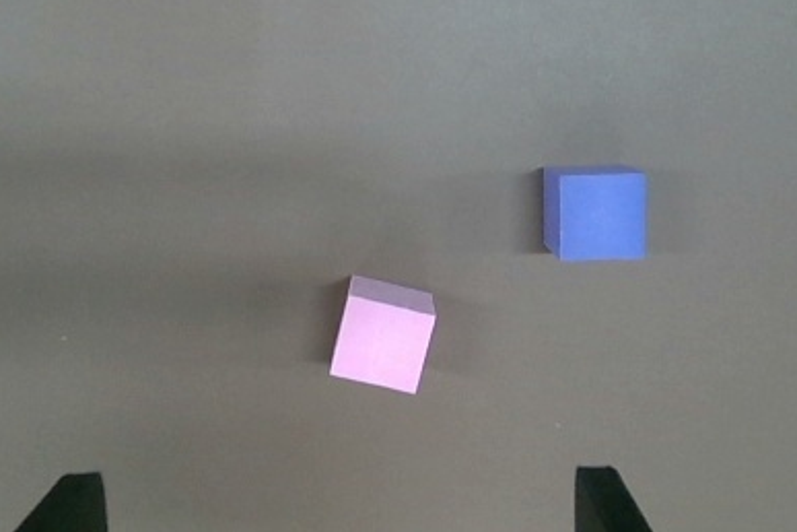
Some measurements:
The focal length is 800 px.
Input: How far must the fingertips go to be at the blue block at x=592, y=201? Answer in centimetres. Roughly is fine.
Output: 41 cm
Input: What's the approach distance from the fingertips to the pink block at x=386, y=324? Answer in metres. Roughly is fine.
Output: 0.39 m
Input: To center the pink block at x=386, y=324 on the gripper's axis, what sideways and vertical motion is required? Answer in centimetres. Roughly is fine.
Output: right: 1 cm / down: 8 cm
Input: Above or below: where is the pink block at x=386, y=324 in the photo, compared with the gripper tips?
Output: above
